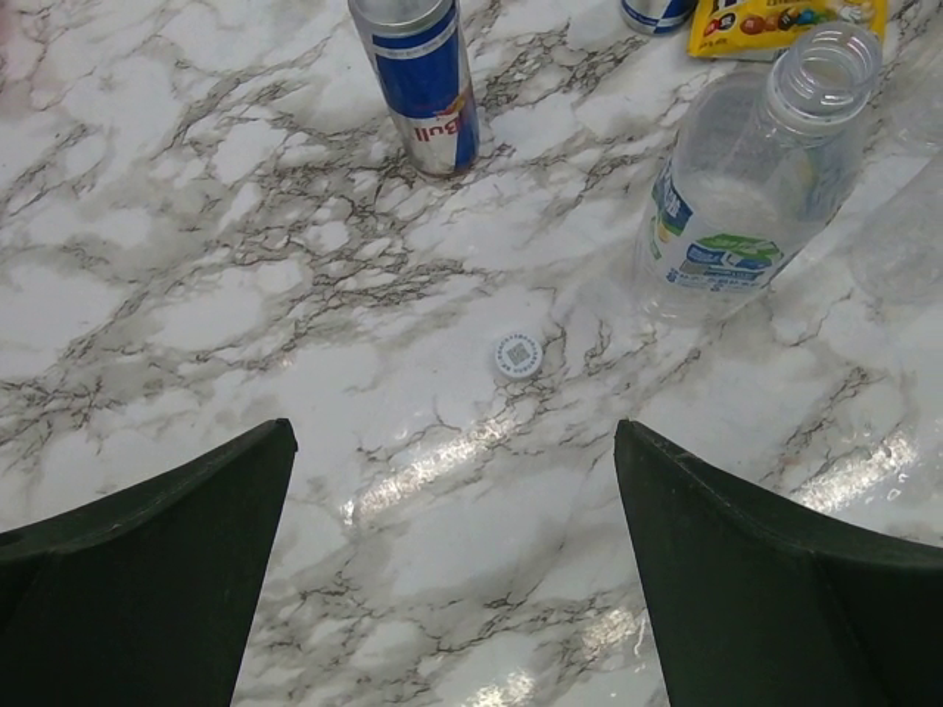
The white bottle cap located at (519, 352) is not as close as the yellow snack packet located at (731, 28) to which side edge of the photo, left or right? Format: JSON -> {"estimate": "right"}
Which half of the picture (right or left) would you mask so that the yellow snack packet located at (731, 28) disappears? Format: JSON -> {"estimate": "right"}
